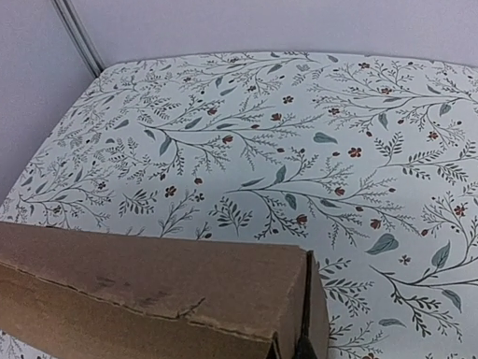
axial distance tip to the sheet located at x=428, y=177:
251mm
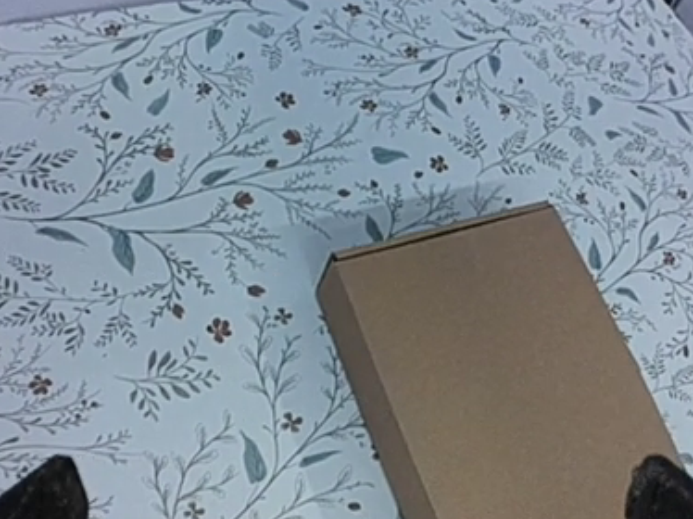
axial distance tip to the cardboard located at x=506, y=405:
213mm
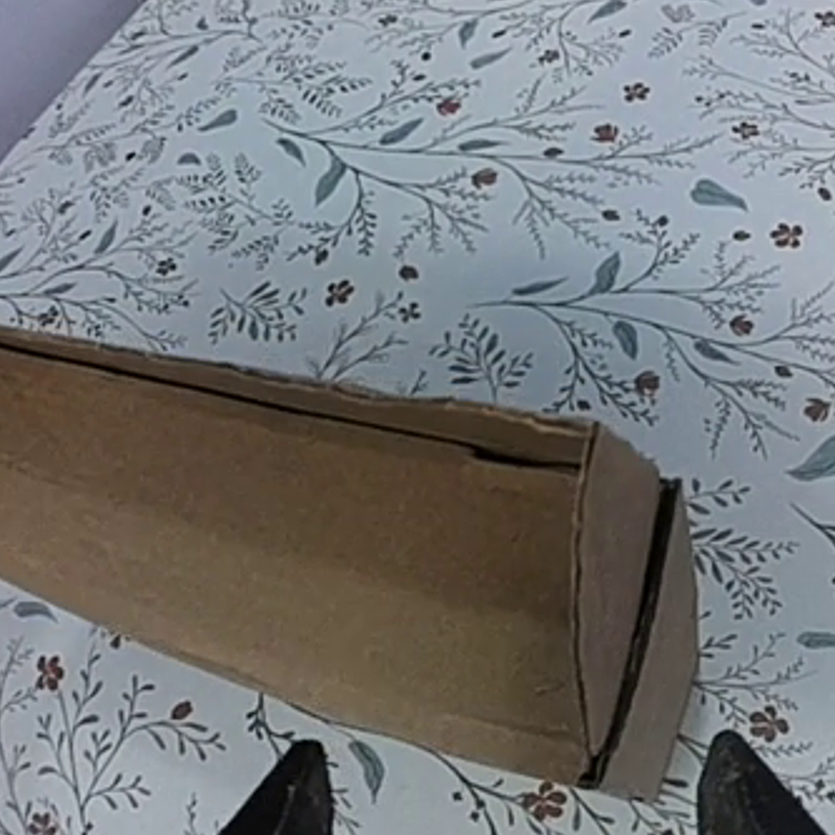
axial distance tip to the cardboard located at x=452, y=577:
59mm
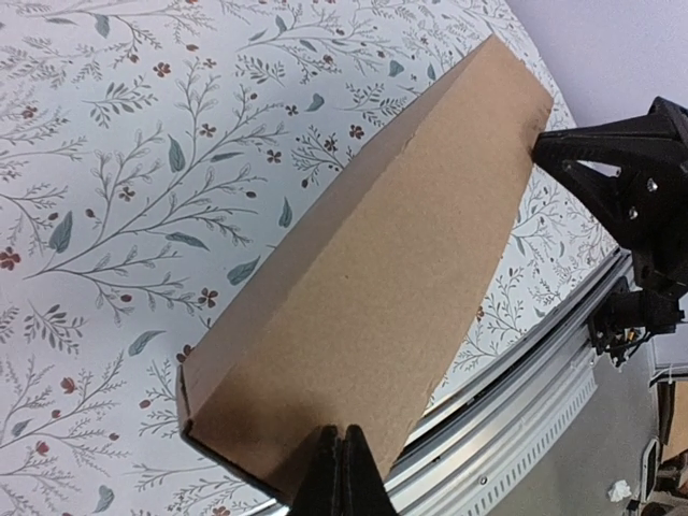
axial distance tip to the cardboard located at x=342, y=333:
23mm
